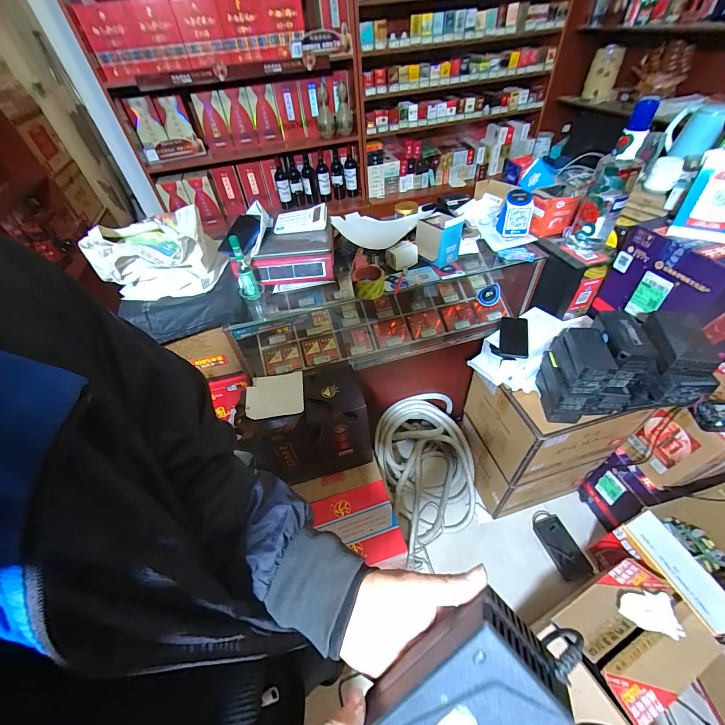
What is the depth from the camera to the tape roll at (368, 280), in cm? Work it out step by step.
Edge pixels: (369, 264), (369, 300)
Physical span across the view ≈ 10.5 cm
Span in pixels = 300 − 264 = 36 px
Focal length ≈ 330 px
Distance = focal length × physical span / span in pixels = 330 × 10.5 / 36 = 96.2 cm
